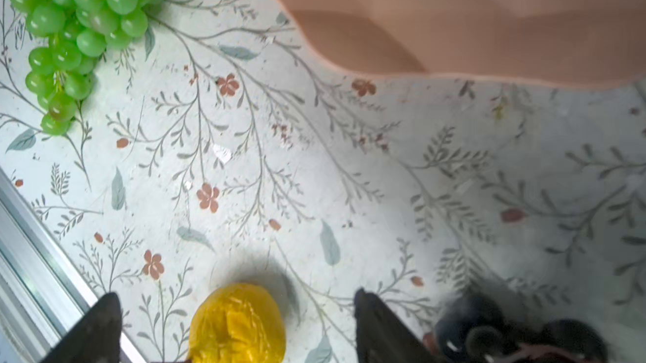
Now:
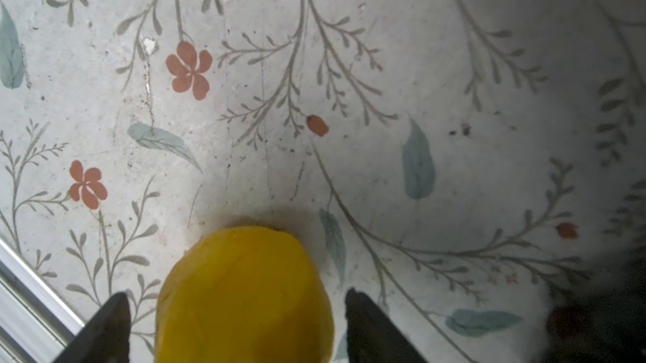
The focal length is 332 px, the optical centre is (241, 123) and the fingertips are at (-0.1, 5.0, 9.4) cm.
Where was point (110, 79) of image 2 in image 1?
[168, 203]
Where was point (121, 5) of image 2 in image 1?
[174, 166]
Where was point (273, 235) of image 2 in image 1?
[252, 287]
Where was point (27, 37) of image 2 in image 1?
[127, 183]
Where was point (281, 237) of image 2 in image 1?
[257, 288]
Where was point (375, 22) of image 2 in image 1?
[296, 171]
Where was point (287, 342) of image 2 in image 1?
[263, 351]
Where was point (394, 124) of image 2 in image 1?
[313, 222]
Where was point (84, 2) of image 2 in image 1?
[156, 165]
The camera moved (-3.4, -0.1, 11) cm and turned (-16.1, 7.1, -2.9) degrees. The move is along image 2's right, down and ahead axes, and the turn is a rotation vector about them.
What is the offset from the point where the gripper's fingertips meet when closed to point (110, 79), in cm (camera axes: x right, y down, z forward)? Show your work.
Match in image 1: (168, 203)
Lens distortion: small, but non-square pixels can throw off triangulation
Estimated depth ≈ 12.5 cm
Right of the camera ≈ -4.9 cm
Down from the camera ≈ -1.5 cm
Offset = (right, down, depth) - fingertips = (-4.9, -1.5, 12.5) - (-0.1, 5.0, 9.4) = (-4.8, -6.5, 3.1) cm
Would closing now pinch that exact spot? no
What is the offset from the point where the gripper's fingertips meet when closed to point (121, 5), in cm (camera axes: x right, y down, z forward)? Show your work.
Match in image 1: (174, 166)
Lens distortion: small, but non-square pixels can throw off triangulation
Estimated depth ≈ 11.8 cm
Right of the camera ≈ -4.3 cm
Down from the camera ≈ -3.9 cm
Offset = (right, down, depth) - fingertips = (-4.3, -3.9, 11.8) - (-0.1, 5.0, 9.4) = (-4.2, -8.9, 2.4) cm
Would closing now pinch that exact spot? no
